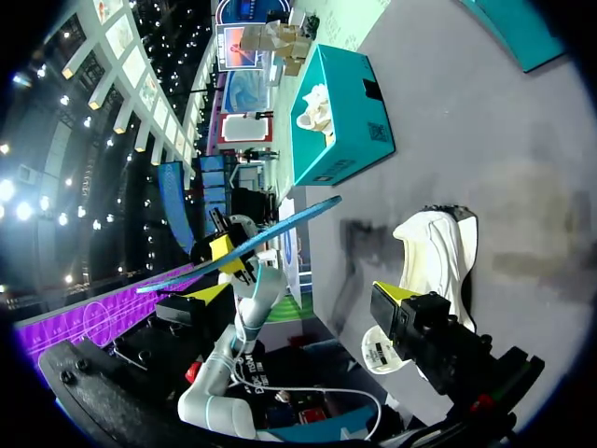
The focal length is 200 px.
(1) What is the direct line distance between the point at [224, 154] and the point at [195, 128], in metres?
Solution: About 2.044 metres apart.
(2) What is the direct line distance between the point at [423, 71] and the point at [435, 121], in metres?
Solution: About 0.105 metres apart.
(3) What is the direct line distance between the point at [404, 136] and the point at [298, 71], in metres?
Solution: About 4.627 metres apart.
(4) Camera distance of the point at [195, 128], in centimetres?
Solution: The point at [195, 128] sits about 724.4 centimetres away.
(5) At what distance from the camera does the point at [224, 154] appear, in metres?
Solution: Roughly 7.448 metres from the viewpoint.
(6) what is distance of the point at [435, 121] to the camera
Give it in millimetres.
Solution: 251 millimetres from the camera.
